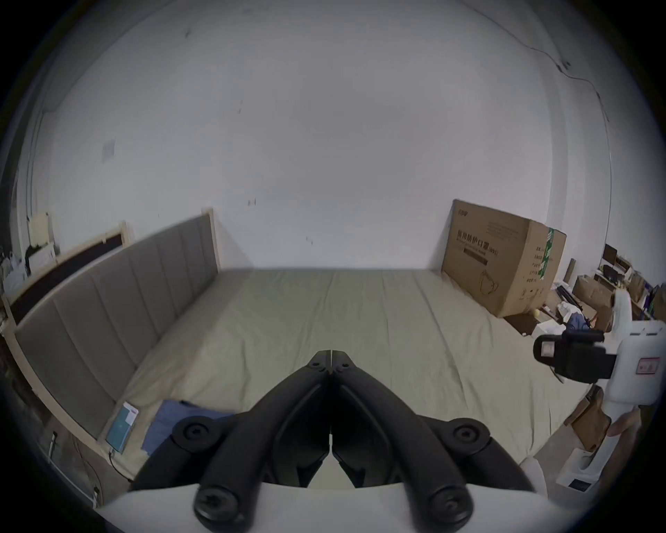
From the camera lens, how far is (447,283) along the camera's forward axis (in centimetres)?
107.1

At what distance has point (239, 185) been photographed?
976mm

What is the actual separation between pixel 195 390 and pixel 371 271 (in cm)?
106.2

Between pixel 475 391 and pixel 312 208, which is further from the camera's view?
pixel 312 208

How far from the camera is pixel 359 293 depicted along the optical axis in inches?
36.87

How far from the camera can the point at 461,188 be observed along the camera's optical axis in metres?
1.06

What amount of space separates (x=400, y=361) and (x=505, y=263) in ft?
2.32

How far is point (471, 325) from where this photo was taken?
69.2 cm

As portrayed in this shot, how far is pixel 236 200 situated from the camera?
100.6 centimetres

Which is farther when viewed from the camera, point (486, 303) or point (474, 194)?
point (474, 194)

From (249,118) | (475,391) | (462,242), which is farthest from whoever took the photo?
(462,242)

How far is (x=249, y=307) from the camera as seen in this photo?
0.78 metres

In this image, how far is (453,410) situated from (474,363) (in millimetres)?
216

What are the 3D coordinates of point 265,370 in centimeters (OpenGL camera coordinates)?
(-19.7, -29.7, -49.8)

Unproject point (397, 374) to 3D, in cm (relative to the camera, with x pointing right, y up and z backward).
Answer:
(18.8, -31.4, -50.2)

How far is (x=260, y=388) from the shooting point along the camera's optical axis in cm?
43.8

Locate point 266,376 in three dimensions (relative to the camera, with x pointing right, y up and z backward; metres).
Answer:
(-0.189, -0.306, -0.481)

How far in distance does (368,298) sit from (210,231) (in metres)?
0.94

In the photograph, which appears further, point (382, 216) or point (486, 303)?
point (382, 216)

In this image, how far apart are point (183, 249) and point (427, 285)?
4.148ft

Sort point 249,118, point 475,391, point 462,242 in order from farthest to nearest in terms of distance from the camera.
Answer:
point 462,242
point 249,118
point 475,391

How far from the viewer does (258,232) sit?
1093 mm

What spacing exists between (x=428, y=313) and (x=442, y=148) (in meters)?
0.99
